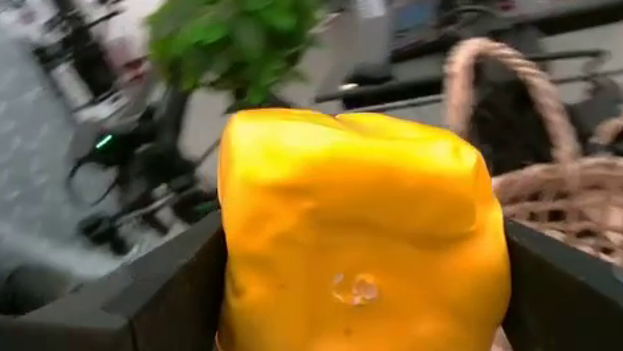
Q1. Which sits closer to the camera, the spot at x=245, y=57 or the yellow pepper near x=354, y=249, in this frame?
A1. The yellow pepper near x=354, y=249.

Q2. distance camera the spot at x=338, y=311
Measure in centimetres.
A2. 8.4cm.

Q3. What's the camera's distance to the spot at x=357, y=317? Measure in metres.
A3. 0.084m.

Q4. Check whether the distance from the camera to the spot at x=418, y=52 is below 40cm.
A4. Nope.

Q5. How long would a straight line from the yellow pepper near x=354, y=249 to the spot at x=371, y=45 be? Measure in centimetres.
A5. 113.1cm.

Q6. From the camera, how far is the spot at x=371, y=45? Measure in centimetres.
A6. 114.2cm.

